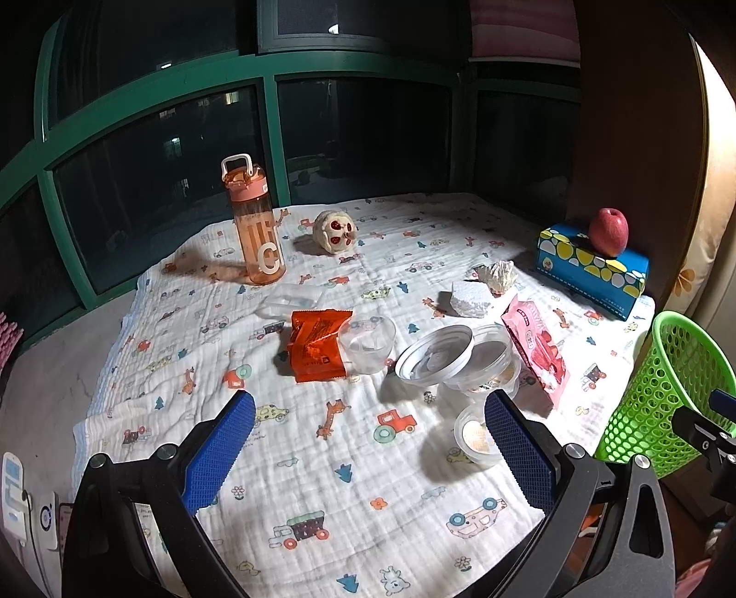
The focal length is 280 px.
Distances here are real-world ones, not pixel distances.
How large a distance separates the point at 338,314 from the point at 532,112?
0.804 metres

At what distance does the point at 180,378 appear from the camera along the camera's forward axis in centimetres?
32.6

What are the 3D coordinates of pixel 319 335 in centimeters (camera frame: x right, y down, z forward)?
(-5.7, 2.6, 33.4)

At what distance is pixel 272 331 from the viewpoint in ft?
1.297

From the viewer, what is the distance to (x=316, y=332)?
1.111 ft

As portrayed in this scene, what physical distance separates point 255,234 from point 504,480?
48.9cm

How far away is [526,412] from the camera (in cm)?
26.1

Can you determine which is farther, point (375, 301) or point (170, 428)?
point (375, 301)

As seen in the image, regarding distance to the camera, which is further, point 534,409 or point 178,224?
point 178,224

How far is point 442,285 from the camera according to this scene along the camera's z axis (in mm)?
466

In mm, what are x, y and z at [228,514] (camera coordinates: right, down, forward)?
(-130, 188, 192)

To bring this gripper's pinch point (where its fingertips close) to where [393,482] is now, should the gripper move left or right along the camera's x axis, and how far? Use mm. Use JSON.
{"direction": "right", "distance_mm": 24}

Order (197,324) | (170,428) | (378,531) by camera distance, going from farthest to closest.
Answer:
(197,324) → (170,428) → (378,531)

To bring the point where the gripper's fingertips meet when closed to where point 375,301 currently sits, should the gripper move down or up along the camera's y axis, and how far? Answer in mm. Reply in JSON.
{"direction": "up", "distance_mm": 53}

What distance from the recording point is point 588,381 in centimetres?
27.5

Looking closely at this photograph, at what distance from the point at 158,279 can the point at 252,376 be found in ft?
1.450

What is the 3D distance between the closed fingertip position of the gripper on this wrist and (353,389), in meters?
0.189

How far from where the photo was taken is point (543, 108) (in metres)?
0.519

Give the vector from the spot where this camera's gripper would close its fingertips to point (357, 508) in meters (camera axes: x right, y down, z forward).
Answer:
(-0.009, 0.136, 0.074)

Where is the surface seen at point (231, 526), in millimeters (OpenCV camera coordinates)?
(-125, 196, 182)

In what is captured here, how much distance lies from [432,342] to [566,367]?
18.9cm

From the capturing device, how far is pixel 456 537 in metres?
0.172

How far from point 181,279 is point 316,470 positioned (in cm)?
53.0

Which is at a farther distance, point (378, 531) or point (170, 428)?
point (170, 428)

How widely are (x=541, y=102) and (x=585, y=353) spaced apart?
70.6cm

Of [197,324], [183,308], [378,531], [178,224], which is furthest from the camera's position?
[178,224]

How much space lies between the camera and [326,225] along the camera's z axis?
0.533 metres
